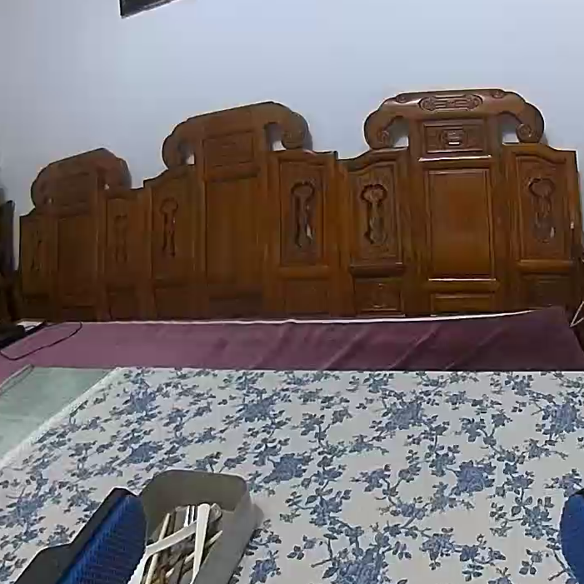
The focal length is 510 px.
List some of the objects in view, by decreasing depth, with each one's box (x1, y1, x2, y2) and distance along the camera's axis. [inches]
carved wooden armchair: [17, 148, 131, 320], 70.5 in
carved wooden armchair: [109, 102, 349, 318], 62.0 in

